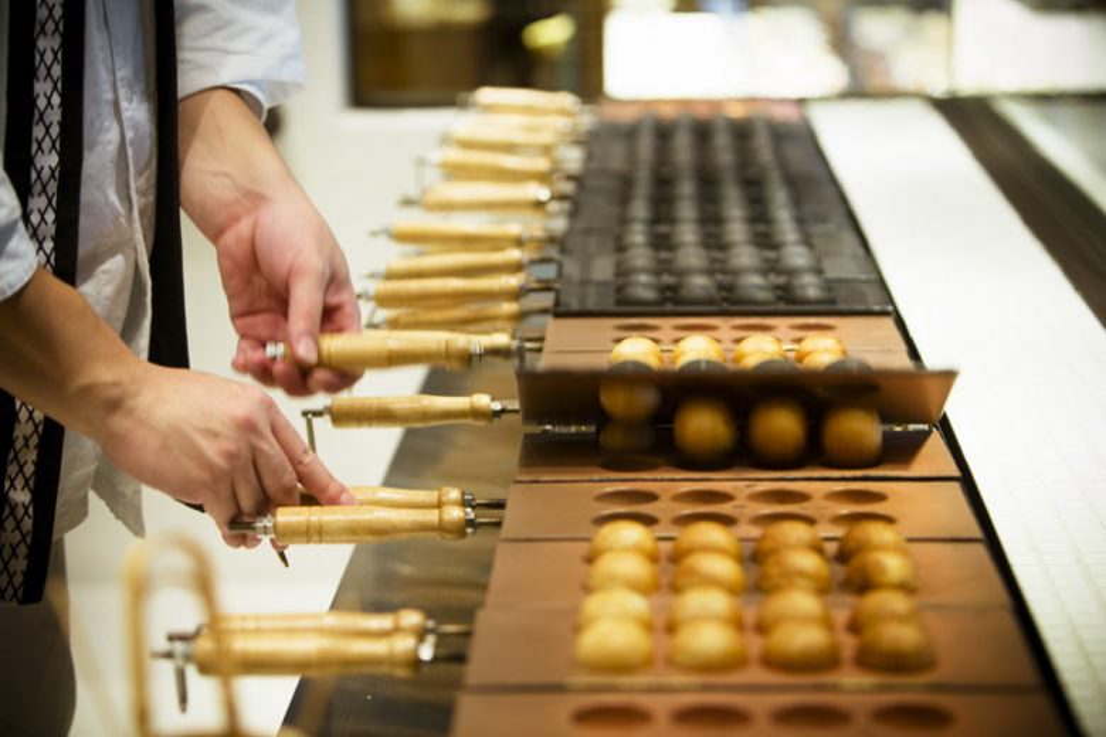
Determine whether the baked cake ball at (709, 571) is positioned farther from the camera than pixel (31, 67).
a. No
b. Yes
a
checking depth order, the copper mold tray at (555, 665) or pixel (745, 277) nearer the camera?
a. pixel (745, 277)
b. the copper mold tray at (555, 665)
b
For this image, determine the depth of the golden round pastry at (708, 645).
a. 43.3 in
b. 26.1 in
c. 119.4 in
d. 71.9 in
a
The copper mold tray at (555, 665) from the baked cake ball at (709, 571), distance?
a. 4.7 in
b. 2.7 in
a
